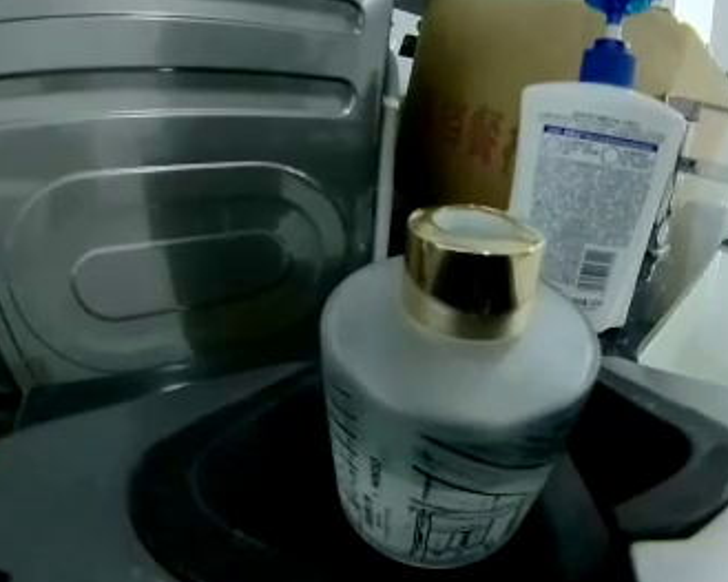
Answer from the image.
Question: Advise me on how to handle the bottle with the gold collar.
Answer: Grip it gently around its body and keep it upright, as it may be breakable and its top may be open.

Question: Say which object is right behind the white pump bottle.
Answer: a brown cardboard box

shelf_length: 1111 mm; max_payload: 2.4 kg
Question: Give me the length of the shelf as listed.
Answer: The shelf's listed length is 1111 mm.

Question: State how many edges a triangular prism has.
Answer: A triangular prism has nine edges.

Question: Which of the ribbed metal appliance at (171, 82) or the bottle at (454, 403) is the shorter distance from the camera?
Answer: The bottle.

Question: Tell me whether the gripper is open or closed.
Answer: The photo doesn't clearly show whether the gripper is open or closed.

